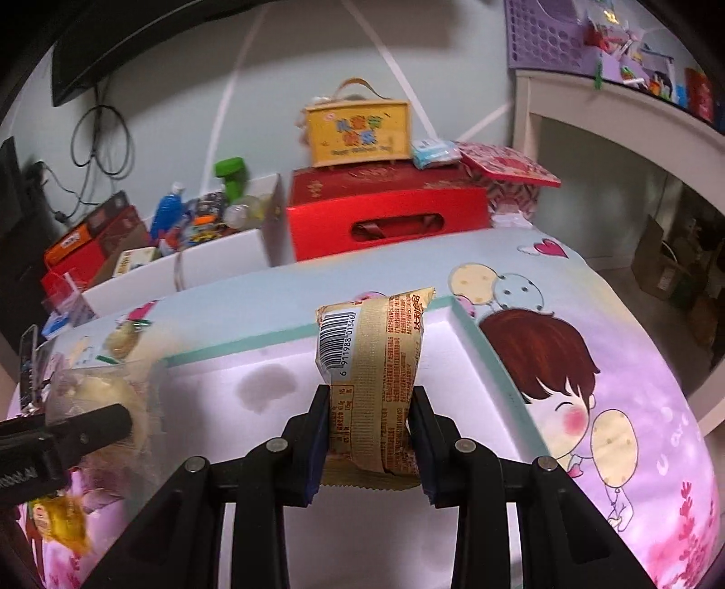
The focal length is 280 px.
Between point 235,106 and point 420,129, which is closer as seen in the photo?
point 235,106

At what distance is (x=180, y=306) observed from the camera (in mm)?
313

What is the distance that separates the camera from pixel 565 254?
312 millimetres

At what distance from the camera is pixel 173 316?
0.298m

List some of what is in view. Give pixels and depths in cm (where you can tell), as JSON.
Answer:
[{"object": "purple basket", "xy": [543, 36]}, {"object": "barcode", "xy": [337, 340], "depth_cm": 12.6}, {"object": "yellow case", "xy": [357, 132], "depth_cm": 45.2}, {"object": "red carry box", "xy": [385, 217], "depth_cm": 40.8}, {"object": "white shelf", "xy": [611, 118]}, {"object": "pastry", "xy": [104, 394]}]

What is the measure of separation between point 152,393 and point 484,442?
283 millimetres

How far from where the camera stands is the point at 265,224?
0.391 metres

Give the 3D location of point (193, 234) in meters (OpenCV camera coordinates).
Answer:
(-0.377, -0.186, 0.500)

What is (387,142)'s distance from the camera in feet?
1.554

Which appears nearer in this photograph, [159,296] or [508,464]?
[508,464]

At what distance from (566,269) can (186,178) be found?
0.788m

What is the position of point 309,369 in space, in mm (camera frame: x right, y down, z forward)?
(-49, 42, 231)

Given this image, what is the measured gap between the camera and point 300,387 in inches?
8.61

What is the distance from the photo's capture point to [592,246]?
882 mm

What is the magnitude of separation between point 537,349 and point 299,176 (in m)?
0.519

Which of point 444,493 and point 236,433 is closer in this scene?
point 444,493

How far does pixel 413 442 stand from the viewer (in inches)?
3.77

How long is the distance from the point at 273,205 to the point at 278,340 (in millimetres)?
343
